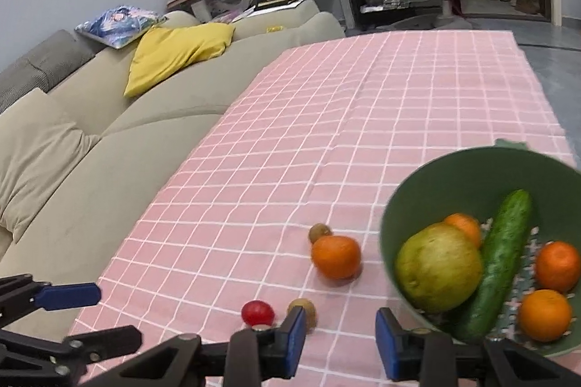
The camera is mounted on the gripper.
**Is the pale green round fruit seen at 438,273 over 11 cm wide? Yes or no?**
no

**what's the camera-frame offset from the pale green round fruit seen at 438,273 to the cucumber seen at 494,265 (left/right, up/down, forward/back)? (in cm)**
5.9 cm right, 0.1 cm up, 3.7 cm forward

